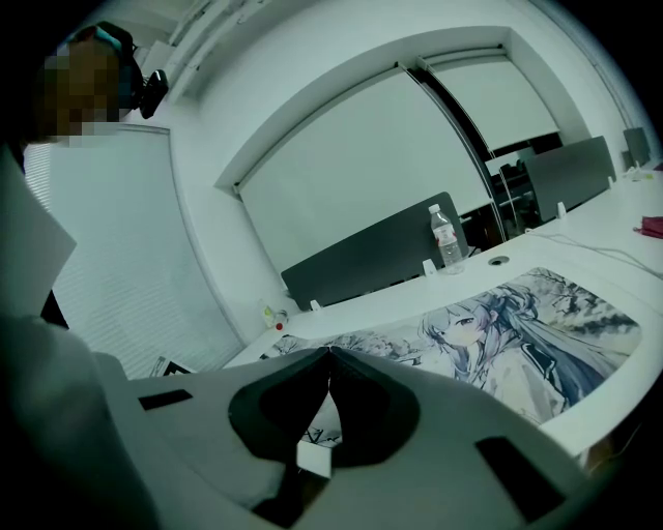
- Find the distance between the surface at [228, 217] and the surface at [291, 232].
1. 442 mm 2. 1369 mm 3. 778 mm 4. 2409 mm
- 1
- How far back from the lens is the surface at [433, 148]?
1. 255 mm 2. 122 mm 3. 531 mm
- 3
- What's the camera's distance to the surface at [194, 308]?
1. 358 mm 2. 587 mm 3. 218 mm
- 2
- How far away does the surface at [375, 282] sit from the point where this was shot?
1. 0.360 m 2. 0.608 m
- 2
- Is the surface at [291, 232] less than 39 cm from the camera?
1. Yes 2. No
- 2
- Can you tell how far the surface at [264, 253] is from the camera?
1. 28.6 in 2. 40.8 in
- 2
